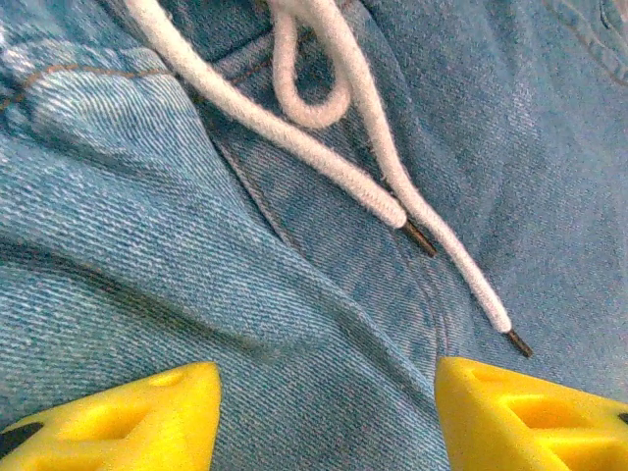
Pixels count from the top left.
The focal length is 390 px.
The sideways and vertical offset from the gripper's axis to the white drawstring @ (321, 15) is 0 cm left and 8 cm up.
The forward offset of the white drawstring @ (321, 15) from the gripper's fingertips along the gripper's axis is 4 cm.
